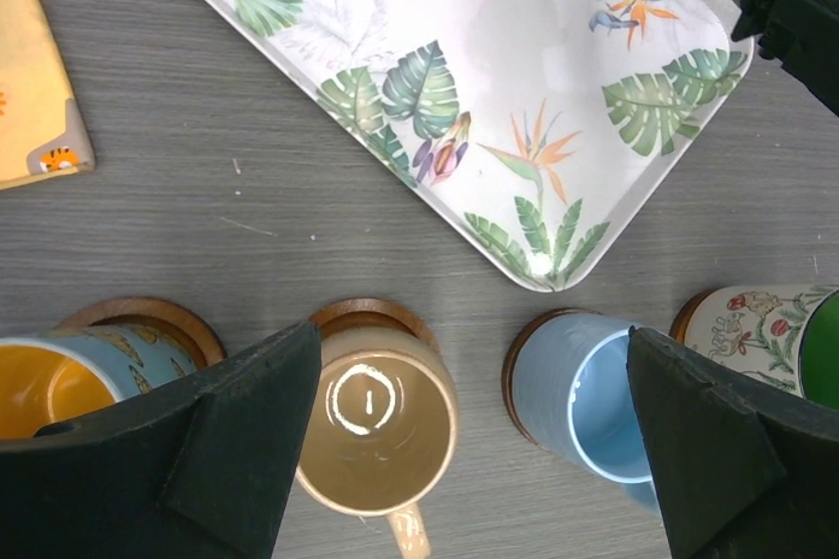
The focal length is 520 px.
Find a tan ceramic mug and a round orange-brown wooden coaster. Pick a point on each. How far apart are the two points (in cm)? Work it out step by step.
Tan ceramic mug: at (380, 439), depth ~ 32.4 cm
Round orange-brown wooden coaster: at (153, 312), depth ~ 31.7 cm
Offset across the image ~ 16.0 cm
Depth offset = 32.4 - 31.7 = 0.7 cm
Total distance = sqrt(offset across the image**2 + depth offset**2) = sqrt(16.0**2 + 0.7**2) = 16.0 cm
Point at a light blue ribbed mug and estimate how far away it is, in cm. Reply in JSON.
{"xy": [568, 401], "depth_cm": 29.2}
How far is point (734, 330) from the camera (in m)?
0.36
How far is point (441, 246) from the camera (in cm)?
37.5
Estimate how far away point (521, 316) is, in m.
0.39
